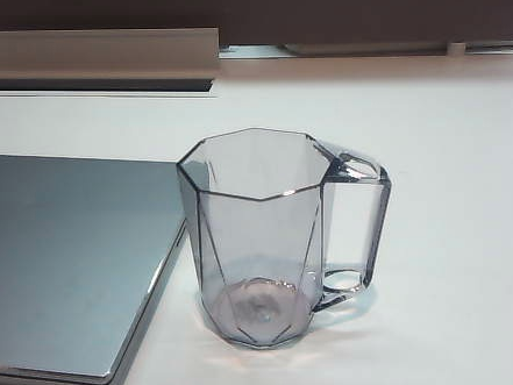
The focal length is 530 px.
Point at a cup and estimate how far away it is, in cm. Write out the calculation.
Position in the image: (257, 186)
Edges: (273, 130), (311, 317)
Apparent size = √((311 - 273)² + (317 - 130)²) = 191 px
Actual size ≈ 10.6 cm
Depth = focal length × actual size / apparent size = 530 × 10.6 / 191 = 29.4 cm
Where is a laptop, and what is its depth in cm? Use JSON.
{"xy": [11, 273], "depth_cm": 33.2}
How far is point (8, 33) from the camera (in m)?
0.751
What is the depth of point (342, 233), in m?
0.383
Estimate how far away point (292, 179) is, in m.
0.301
